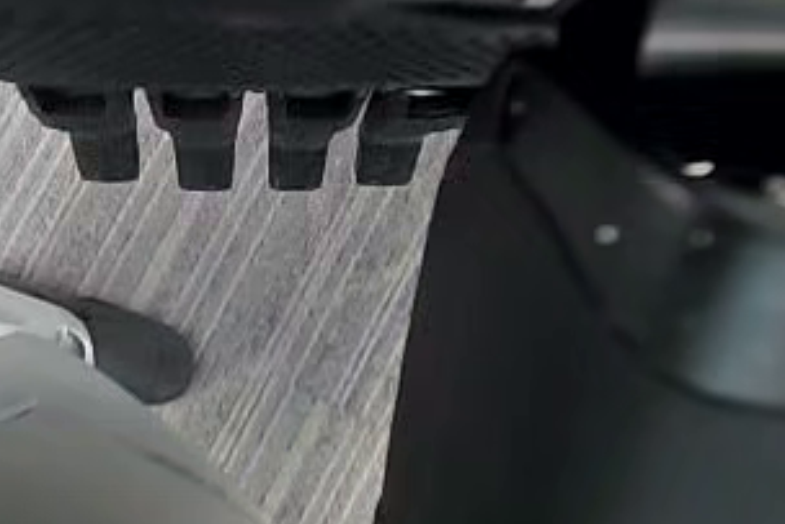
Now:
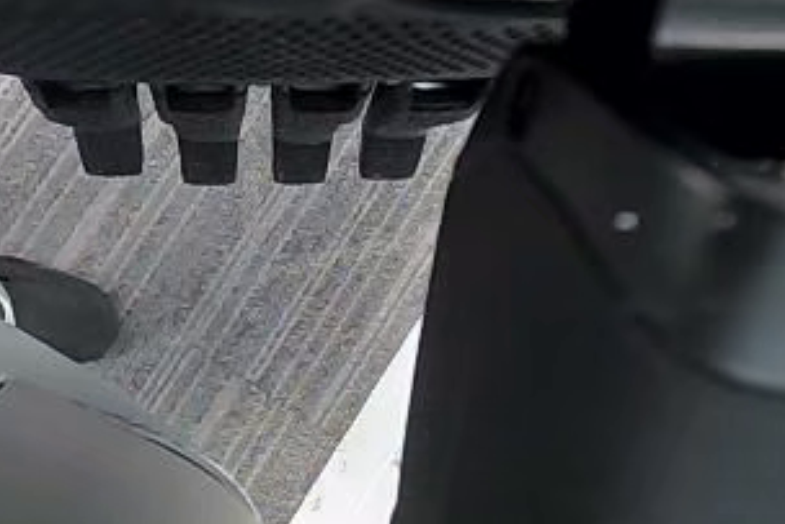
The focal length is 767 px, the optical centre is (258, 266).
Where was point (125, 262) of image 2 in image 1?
[199, 295]
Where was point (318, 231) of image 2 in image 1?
[390, 246]
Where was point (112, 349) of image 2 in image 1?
[194, 384]
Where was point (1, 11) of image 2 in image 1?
on the gripper
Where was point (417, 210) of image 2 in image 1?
hidden
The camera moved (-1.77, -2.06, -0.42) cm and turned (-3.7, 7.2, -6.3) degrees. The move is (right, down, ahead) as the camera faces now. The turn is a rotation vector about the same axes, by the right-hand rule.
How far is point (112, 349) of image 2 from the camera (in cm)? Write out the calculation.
Match in image 1: (194, 384)
Lens distortion: small
Without the rotation = (194, 384) rotated by (3.7, -7.2, 6.3) degrees = (86, 322)
Disparity in y = 322 - 349 = -27 px
Pixels from centre = 322 - 266 = 56 px
Depth = (focal length · move down - pixels from centre · move ahead) / disparity = (767 · (-2.06) - 56 · (-0.42)) / (-27) = (-1580.02 - (-23.52)) / (-27) = -1556.5 / (-27) = 57.6 cm
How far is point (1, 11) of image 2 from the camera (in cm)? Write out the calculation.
Match in image 1: it moves with the camera, so can't triangulate
Depth by eye ≈ 7.0 cm
